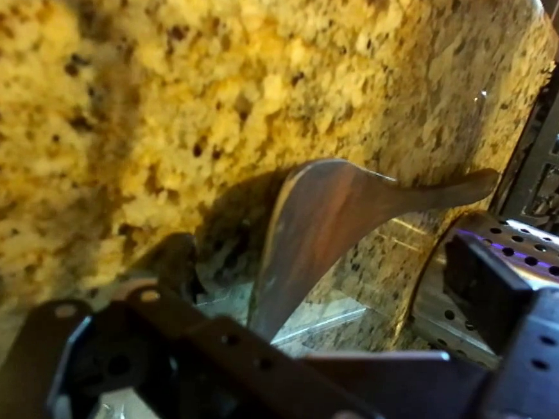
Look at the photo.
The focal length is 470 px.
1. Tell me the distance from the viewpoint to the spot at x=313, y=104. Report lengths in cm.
~18.6 cm
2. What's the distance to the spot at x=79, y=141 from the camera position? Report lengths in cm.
~11.5 cm
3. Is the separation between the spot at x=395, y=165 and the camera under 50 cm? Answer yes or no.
yes
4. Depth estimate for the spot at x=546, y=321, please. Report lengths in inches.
~4.1 in
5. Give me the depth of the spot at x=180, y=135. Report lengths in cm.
~14.0 cm
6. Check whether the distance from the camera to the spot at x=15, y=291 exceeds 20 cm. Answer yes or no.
no
